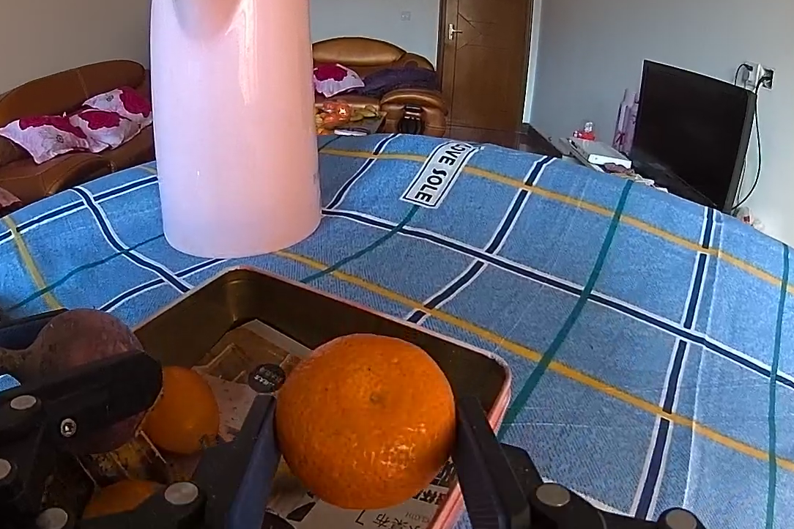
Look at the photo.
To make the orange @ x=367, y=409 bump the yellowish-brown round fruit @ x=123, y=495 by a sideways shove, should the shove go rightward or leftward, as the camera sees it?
leftward
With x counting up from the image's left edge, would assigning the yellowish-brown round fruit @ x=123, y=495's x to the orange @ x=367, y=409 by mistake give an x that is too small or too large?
too small
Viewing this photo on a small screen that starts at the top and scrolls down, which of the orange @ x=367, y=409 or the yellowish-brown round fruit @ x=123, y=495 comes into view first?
the orange
